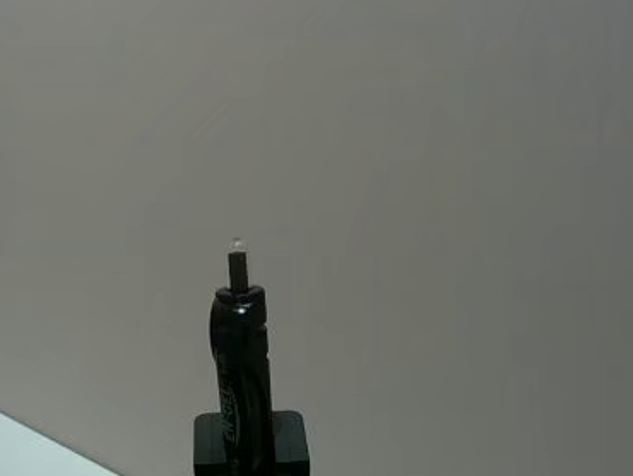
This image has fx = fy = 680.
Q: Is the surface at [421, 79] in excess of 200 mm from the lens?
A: Yes.
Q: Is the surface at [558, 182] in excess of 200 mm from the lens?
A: Yes.
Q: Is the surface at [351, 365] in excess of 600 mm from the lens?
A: No.
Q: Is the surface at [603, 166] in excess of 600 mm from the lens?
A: No.
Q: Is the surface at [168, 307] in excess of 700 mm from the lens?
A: No.
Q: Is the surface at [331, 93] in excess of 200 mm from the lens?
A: Yes.
